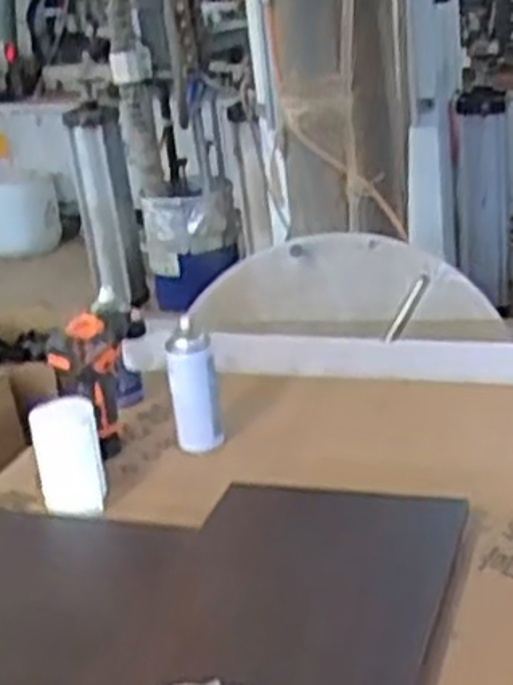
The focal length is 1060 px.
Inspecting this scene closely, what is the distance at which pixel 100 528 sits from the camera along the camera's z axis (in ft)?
4.384

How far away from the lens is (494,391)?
1.610 m

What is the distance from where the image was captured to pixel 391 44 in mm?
2517

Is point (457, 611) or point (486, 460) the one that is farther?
point (486, 460)

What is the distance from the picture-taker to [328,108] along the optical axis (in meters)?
2.111

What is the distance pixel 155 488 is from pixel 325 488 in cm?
22.7

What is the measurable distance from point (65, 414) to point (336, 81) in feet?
3.225

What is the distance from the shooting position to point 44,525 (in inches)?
53.79

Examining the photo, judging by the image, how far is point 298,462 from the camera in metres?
1.443

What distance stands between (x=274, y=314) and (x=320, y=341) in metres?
0.359

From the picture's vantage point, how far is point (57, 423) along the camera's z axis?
1424 millimetres

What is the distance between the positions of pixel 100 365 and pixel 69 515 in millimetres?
226

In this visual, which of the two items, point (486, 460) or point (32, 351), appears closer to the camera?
point (486, 460)

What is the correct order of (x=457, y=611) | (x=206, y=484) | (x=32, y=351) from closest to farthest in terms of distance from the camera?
(x=457, y=611), (x=206, y=484), (x=32, y=351)

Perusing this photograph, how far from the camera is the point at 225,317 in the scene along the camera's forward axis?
2211 millimetres

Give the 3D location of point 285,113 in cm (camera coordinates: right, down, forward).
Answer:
(5.7, -44.9, 206.4)

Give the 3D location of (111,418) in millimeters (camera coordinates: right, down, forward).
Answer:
(-207, 110, 1565)

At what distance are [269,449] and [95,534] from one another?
286mm

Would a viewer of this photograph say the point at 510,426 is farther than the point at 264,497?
Yes

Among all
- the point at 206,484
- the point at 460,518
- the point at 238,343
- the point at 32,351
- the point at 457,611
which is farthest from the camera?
the point at 32,351

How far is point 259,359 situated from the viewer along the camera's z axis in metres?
1.880

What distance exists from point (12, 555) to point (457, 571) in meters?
0.524

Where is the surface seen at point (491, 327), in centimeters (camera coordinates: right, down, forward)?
(45.2, -2.9, 200.4)
